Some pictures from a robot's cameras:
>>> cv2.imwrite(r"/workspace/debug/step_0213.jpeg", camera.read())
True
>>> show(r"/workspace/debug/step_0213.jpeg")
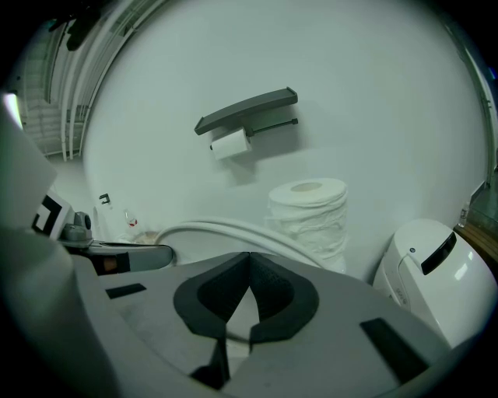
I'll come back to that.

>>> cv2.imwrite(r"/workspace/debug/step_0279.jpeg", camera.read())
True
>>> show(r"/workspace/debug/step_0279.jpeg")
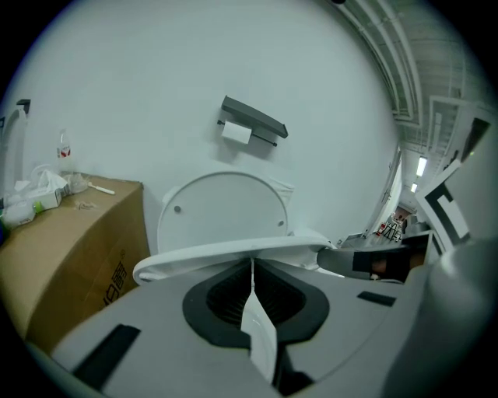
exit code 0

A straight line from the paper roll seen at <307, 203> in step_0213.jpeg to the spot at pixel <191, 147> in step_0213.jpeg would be 447 mm long.
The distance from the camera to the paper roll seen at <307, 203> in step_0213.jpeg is 111 mm.
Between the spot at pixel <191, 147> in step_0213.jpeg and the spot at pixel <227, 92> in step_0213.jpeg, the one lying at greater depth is the spot at pixel <191, 147> in step_0213.jpeg.
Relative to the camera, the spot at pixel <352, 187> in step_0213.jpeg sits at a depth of 313 mm.
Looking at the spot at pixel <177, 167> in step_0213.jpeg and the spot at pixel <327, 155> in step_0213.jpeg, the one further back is the spot at pixel <177, 167> in step_0213.jpeg.
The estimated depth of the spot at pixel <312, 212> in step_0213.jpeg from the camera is 110 mm.
